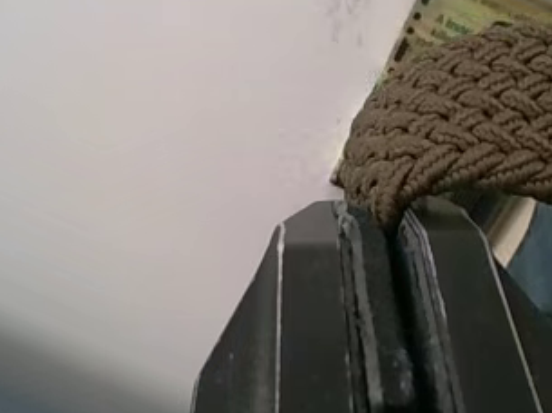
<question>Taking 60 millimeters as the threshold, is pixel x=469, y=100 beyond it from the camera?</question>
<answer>yes</answer>
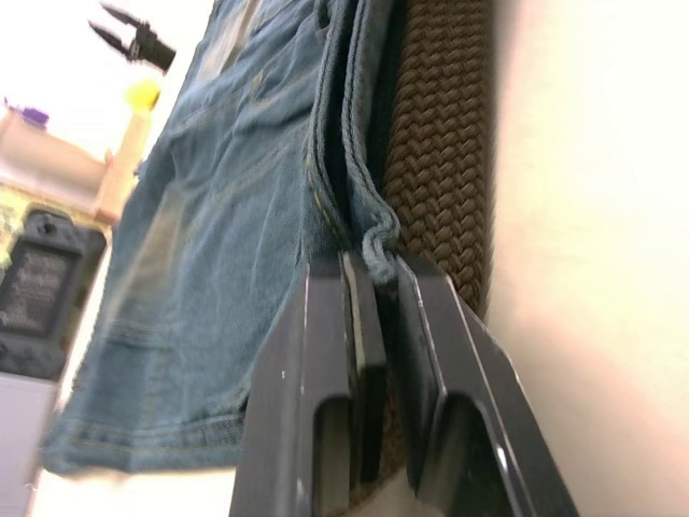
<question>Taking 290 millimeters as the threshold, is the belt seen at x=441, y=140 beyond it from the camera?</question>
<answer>no</answer>
